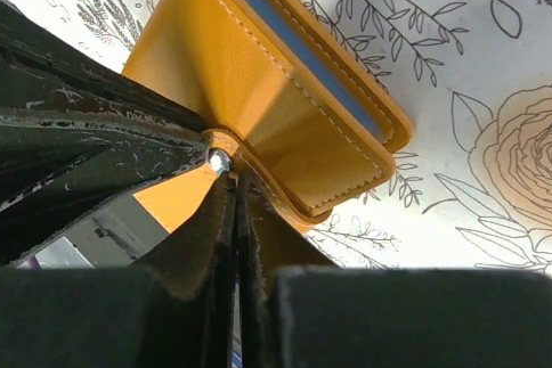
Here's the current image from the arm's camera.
Q1. Find: distance between gripper tips and the card holder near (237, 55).
[1] 1.7 inches
[2] 3.3 inches
[3] 2.3 inches
[4] 1.2 inches
A1. 1

